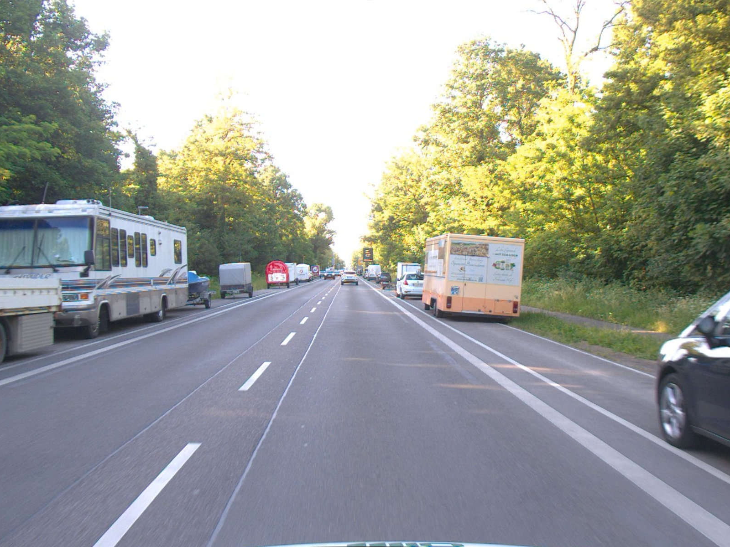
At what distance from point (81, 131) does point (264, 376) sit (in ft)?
106

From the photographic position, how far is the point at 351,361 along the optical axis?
12.4m

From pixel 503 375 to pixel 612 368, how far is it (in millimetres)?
2264

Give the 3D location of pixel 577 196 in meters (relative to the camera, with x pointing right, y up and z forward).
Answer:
(9.41, 3.27, 32.59)

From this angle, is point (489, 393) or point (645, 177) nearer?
point (489, 393)

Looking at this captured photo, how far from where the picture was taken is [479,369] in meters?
11.6

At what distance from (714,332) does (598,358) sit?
7.96 m

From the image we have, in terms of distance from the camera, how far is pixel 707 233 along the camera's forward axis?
60.5 feet

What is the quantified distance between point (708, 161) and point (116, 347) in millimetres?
14557

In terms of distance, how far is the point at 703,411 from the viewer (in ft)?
20.5

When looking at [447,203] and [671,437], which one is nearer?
[671,437]

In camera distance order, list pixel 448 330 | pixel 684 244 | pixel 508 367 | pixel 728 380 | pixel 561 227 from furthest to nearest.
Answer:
pixel 561 227 > pixel 684 244 > pixel 448 330 > pixel 508 367 > pixel 728 380

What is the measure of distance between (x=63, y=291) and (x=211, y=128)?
192 ft

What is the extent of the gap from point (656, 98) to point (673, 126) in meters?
3.81

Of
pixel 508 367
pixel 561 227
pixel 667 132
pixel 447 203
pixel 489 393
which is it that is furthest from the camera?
pixel 447 203

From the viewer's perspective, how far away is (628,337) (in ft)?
53.9

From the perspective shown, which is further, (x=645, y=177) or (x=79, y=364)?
(x=645, y=177)

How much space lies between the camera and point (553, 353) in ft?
47.4

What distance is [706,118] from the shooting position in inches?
758

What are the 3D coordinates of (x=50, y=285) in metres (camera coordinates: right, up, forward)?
(-6.11, -0.22, 14.35)

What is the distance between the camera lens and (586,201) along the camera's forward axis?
111 ft

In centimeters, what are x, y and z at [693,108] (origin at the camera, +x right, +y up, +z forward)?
(881, 421, 1970)

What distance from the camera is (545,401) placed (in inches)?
352
